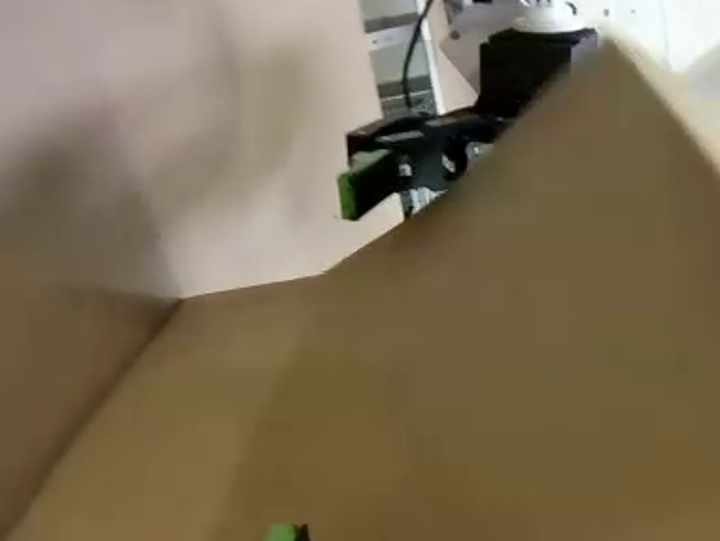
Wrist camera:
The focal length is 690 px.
What is the depth separation between the spot at (316, 536) and the spot at (65, 99), the farther of the two? In centimeters, please. Digits only.
Answer:
12.5
Give the depth of the spot at (273, 67) relative to the camera. In centimeters, please. Digits only.
Answer:
49.8
Which is farther away in this picture, the spot at (239, 307) or the spot at (220, 386)?
Answer:
spot at (239, 307)
How far are the spot at (239, 307) and the spot at (65, 99) from each other? In centimeters, please. Digits only.
Answer:
12.7
Where along the depth axis is the spot at (46, 23), counting from the camera? In centimeters, please. Digits only.
Answer:
27.3
